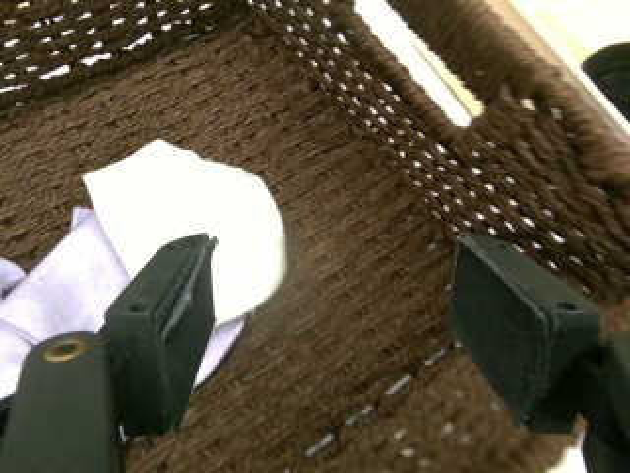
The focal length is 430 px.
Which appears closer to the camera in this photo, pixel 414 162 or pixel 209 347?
pixel 209 347

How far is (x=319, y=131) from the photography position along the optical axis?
0.852 ft

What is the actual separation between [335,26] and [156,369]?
19.8cm

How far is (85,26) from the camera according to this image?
220mm

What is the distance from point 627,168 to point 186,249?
13.9 cm

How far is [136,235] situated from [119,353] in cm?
13.7

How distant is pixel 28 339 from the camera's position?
0.584ft

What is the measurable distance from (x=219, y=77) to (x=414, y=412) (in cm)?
21.3

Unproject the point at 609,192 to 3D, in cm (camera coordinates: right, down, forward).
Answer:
(10.1, -1.5, 15.1)

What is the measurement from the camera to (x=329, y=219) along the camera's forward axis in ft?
0.79

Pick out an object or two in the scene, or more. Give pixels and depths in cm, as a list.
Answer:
- basket floor [365,245]: 24.1 cm
- white folded cloth [199,215]: 19.8 cm

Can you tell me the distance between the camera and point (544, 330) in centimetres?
7.3

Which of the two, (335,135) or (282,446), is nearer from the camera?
(282,446)

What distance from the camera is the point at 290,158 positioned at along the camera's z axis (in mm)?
249

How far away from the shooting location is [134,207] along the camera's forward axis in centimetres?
19.2

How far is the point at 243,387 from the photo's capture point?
20.4cm

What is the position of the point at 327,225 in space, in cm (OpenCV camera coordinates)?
(0.7, -0.6, 24.0)

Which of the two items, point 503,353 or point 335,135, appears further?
point 335,135
